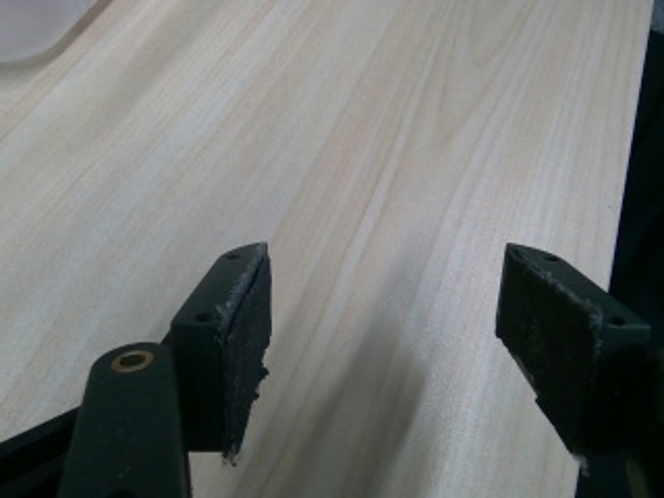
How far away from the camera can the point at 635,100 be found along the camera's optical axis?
18.2 cm

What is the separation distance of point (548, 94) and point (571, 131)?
1.8 centimetres

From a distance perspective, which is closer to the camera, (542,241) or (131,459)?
(131,459)

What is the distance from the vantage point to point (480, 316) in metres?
0.136

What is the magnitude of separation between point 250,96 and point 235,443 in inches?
4.55

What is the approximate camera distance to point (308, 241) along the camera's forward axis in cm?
13.7

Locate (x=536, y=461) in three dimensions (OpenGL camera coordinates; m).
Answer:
(0.057, -0.059, -0.122)

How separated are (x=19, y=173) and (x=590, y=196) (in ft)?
0.607

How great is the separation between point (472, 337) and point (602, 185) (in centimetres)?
8.2

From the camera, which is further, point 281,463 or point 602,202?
point 602,202

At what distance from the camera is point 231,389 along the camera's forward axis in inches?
2.79

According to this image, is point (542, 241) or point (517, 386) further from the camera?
point (542, 241)

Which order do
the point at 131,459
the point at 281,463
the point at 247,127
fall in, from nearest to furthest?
the point at 131,459 < the point at 281,463 < the point at 247,127

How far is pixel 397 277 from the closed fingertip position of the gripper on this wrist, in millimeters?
25

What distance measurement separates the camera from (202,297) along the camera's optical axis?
0.247 feet

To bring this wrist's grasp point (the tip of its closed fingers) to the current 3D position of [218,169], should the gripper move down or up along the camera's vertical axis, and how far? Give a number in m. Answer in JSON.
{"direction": "up", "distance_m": 0.032}

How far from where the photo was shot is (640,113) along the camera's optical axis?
0.280 meters

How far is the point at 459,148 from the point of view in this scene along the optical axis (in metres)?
0.159

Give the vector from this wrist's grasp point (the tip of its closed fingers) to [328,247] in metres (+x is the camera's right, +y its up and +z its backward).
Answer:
(-0.014, 0.008, -0.024)

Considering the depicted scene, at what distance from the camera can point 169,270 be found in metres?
0.127

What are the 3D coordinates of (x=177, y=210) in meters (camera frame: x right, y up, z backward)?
(-0.045, 0.011, -0.134)

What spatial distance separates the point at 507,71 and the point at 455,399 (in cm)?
12.9

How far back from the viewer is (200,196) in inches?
5.39

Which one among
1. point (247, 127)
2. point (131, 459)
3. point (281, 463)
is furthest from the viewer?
point (247, 127)

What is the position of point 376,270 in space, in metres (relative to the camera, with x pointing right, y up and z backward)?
(0.014, -0.007, -0.137)

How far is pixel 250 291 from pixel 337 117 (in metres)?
0.093

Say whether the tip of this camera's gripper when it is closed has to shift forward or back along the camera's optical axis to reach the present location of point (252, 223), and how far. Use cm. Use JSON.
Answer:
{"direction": "forward", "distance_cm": 2.3}
